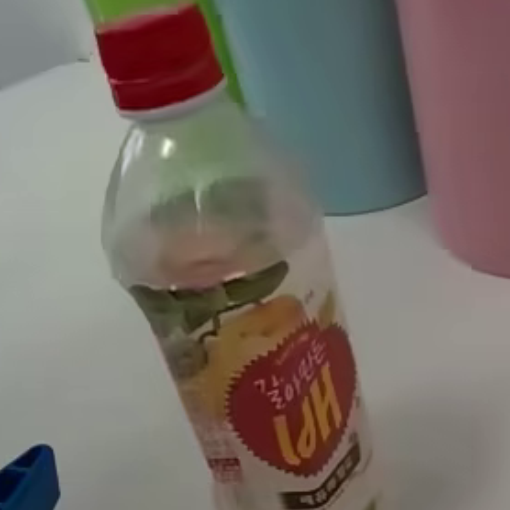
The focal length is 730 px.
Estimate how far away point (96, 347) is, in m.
0.442
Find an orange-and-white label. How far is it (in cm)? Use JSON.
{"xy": [243, 323], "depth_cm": 21.1}
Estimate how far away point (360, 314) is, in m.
0.419
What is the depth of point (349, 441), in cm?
25.9
